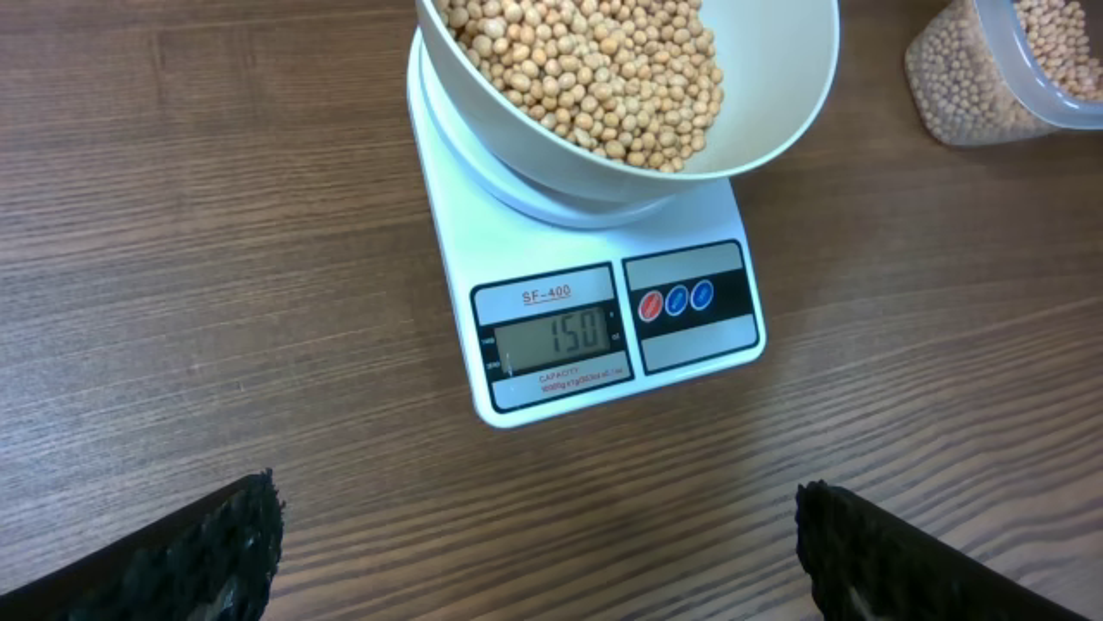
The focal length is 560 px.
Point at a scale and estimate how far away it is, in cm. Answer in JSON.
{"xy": [607, 307], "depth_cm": 25.7}
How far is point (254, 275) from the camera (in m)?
0.23
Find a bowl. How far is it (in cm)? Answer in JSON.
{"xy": [776, 33], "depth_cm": 23.8}
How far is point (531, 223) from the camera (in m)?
0.25
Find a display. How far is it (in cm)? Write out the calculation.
Position in the image: (542, 342)
Edges: (498, 353), (606, 326)
Size in the image = sqrt((606 - 498)^2 + (353 - 326)^2) = 111 px
Physical size: about 5.1 cm
Depth = focal length * physical size / size in the image = 560 * 5.1 / 111 = 25.7 cm
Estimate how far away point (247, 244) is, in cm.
23.6
